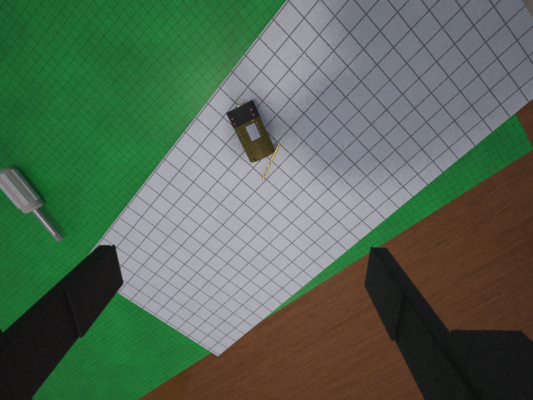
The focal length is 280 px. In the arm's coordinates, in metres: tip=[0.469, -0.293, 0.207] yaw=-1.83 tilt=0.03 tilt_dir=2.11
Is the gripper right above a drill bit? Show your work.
Drill bit: pixel (271, 160)
Where the gripper would land: (263, 149)
Gap right in the picture: about 0.009 m
Gap up in the picture: about -0.019 m
Picture right, in the arm's axes = (cos(yaw), sin(yaw)) = (cos(-1.83), sin(-1.83)) = (-0.256, -0.967)
Picture up, in the arm's axes = (-sin(yaw), cos(yaw)) = (0.967, -0.256)
Move = gap right * picture right + gap up * picture up = 0.009 * (-0.256, -0.967) + (-0.019) * (0.967, -0.256) = (-0.021, -0.004) m
Goal = tip + move = (0.469, -0.293) + (-0.021, -0.004) = (0.448, -0.297) m
Distance to move = sqrt((-0.021)^2 + (-0.004)^2) = 0.021 m
Lined up (within 0.02 m)? 0.021 >= 0.02, so no
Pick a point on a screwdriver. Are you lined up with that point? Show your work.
Screwdriver: pixel (25, 197)
Where the gripper would land: (263, 149)
Gap right in the picture: about -0.302 m
Gap up in the picture: about -0.068 m
Picture right, in the arm's axes = (cos(yaw), sin(yaw)) = (cos(-1.83), sin(-1.83)) = (-0.256, -0.967)
Picture up, in the arm's axes = (-sin(yaw), cos(yaw)) = (0.967, -0.256)
Move = gap right * picture right + gap up * picture up = -0.302 * (-0.256, -0.967) + (-0.068) * (0.967, -0.256) = (0.012, 0.309) m
Goal = tip + move = (0.469, -0.293) + (0.012, 0.309) = (0.481, 0.016) m
Distance to move = sqrt(0.012^2 + 0.309^2) = 0.309 m
Lined up (within 0.02 m)? 0.309 >= 0.02, so no
